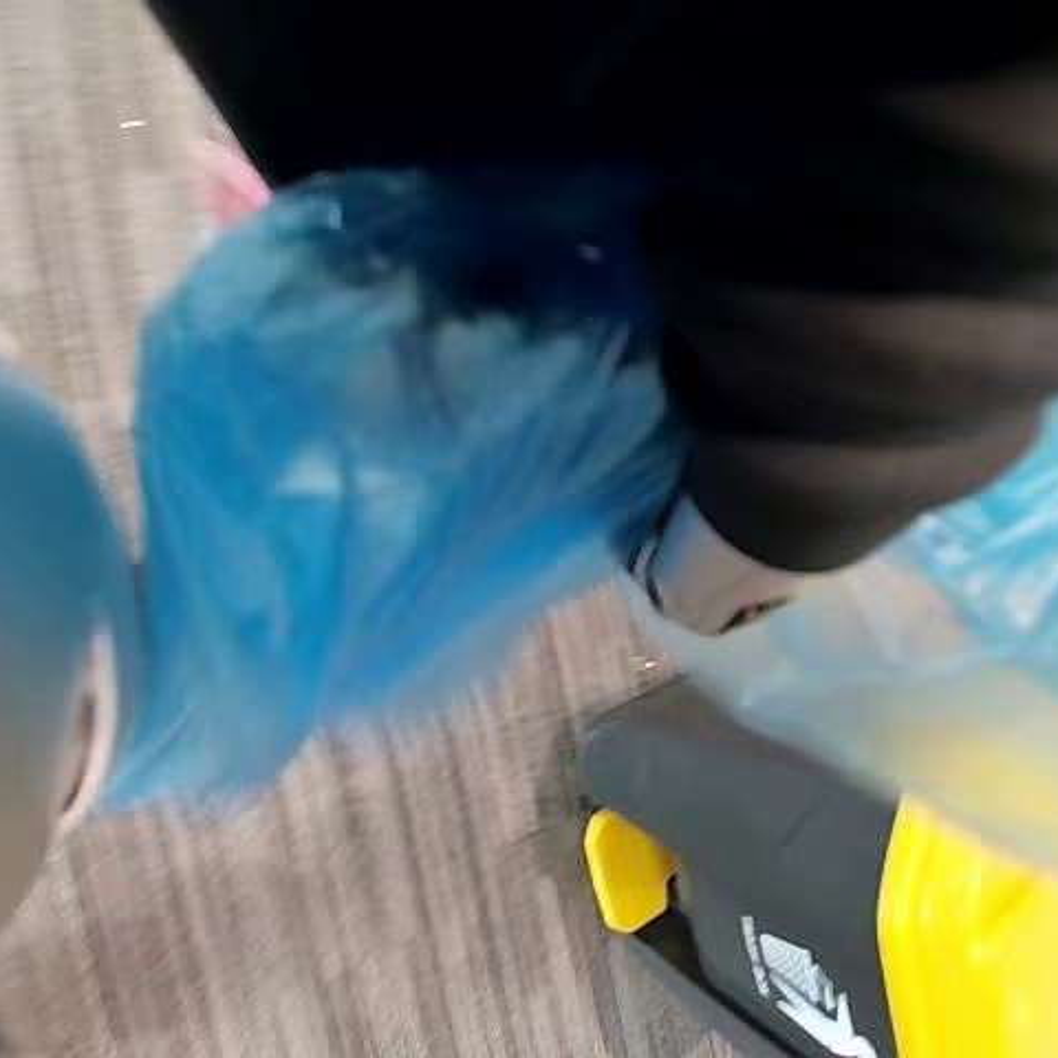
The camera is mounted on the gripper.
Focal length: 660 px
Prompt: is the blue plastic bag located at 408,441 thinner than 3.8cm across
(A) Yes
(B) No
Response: (B) No

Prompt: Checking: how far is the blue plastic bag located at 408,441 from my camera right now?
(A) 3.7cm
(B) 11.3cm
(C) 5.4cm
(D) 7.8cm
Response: (D) 7.8cm

